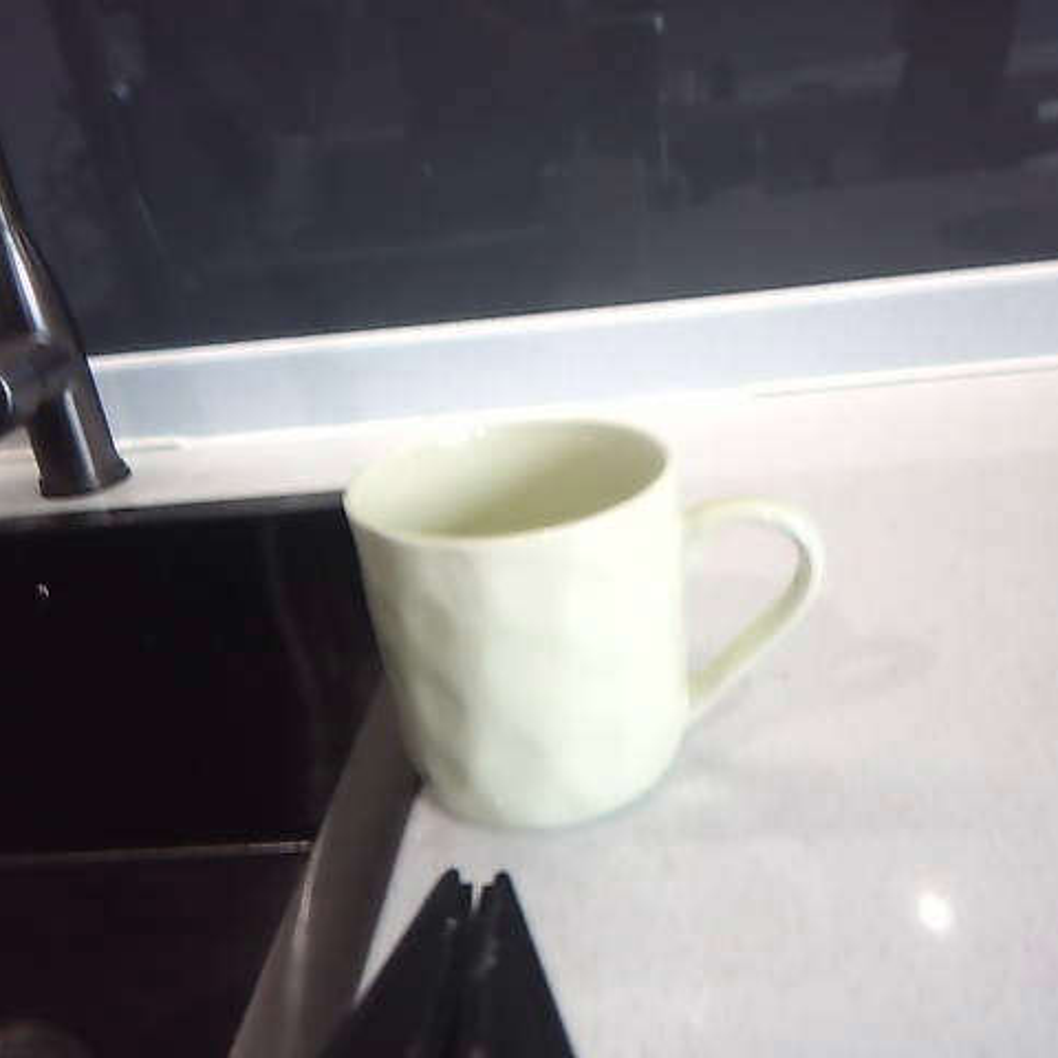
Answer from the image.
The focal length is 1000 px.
Determine the physical width of the mug. Report lengths in inches. Return JSON. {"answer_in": 4.6}
